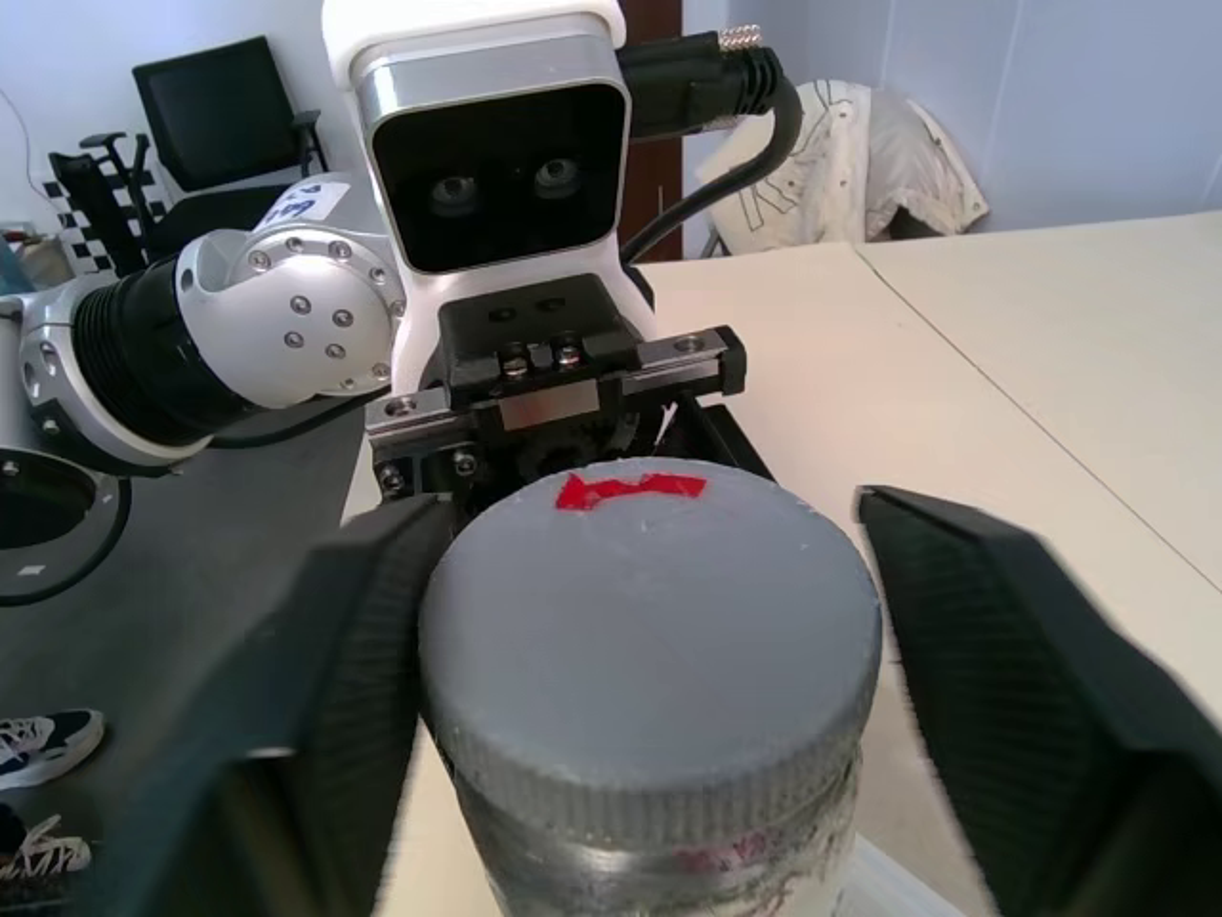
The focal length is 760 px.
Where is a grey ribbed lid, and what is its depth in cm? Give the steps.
Location: (652, 663)
Edge pixels: (422, 653), (879, 653)
Size in pixels = 879 - 422 = 457 px
True size ~ 4.6 cm
Depth = focal length * true size / size in pixels = 760 * 4.6 / 457 = 7.6 cm
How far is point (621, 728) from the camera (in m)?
0.067
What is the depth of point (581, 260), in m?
0.156
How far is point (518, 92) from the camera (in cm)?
11.4
